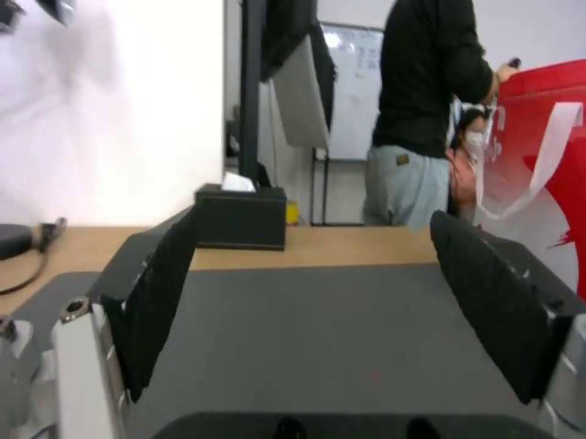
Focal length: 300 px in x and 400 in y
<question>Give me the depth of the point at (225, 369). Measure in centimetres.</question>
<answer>~32.3 cm</answer>
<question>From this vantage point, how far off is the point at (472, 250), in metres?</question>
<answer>~0.099 m</answer>
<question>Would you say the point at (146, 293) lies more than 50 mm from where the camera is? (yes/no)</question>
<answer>Yes</answer>
